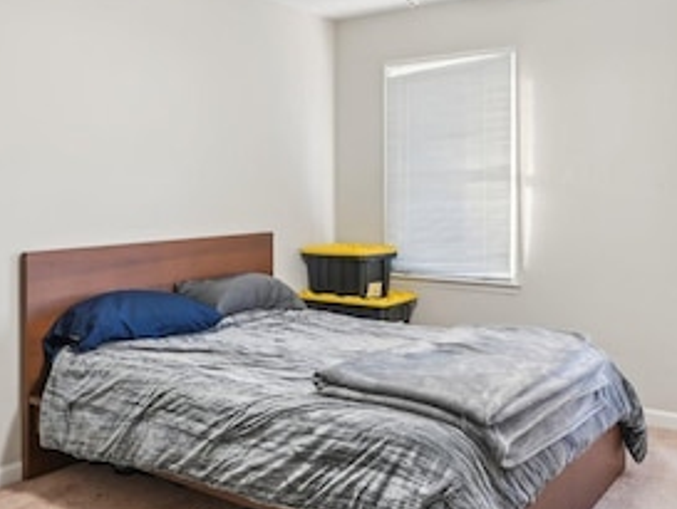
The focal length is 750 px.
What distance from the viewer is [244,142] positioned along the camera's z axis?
177 inches

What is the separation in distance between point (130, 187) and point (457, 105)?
2.08m

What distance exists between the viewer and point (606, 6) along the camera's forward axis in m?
4.05

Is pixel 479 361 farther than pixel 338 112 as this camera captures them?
No

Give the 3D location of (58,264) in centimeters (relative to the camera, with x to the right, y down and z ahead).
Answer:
(-130, 4, 349)

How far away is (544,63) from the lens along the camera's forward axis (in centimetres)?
427

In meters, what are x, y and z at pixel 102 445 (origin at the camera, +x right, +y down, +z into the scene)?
(-0.93, 0.74, 3.05)

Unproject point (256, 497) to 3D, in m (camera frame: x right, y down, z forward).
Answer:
(-0.27, 0.78, 2.56)

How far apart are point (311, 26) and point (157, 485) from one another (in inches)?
120

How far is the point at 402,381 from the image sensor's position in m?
2.54

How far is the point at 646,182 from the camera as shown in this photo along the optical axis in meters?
4.02

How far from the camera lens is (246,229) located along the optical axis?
455cm

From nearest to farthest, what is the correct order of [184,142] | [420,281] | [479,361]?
[479,361]
[184,142]
[420,281]

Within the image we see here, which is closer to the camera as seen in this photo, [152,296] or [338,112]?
[152,296]

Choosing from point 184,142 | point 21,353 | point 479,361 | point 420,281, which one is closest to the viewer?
point 479,361

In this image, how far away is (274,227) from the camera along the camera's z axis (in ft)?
15.6

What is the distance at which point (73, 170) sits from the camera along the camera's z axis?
355 centimetres

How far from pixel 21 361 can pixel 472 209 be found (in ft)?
8.77

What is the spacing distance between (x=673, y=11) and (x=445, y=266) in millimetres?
1966

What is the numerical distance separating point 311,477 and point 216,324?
1.52m

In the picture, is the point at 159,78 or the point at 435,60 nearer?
the point at 159,78

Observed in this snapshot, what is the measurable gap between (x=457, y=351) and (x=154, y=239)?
5.93 ft

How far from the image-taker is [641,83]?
3978 mm
